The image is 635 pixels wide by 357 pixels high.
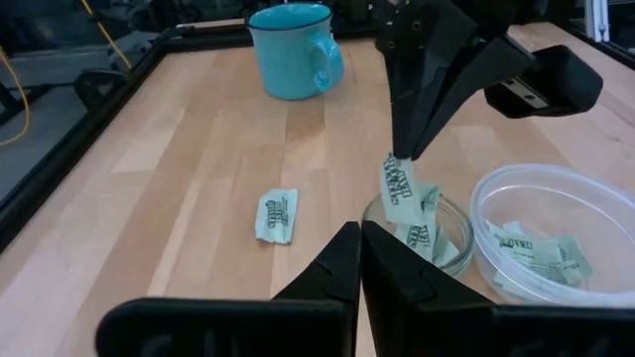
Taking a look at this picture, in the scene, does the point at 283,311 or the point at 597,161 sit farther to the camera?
the point at 597,161

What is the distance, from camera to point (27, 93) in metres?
2.30

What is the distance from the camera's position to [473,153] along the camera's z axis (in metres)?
0.33

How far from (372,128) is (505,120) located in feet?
0.50

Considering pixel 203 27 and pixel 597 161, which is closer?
pixel 597 161

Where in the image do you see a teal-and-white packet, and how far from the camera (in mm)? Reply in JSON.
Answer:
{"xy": [398, 185], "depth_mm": 192}

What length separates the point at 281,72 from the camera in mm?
400

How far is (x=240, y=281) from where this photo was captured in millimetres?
240

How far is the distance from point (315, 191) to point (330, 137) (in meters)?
0.09

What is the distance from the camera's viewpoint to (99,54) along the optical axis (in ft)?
8.64

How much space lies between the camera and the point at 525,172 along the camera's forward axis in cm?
23.2

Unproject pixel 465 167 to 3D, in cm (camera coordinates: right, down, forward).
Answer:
(14.3, -1.4, 31.5)

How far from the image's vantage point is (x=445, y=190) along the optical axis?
0.967 feet

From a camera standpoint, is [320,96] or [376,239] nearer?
[376,239]

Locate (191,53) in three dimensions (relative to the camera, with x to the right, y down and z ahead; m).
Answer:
(-0.236, -0.237, 0.586)

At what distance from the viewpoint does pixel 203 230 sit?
279 millimetres

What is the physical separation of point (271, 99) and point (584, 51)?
18.93 inches

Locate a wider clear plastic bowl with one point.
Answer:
(556,235)

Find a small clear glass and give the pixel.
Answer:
[419, 236]

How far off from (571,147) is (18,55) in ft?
11.62
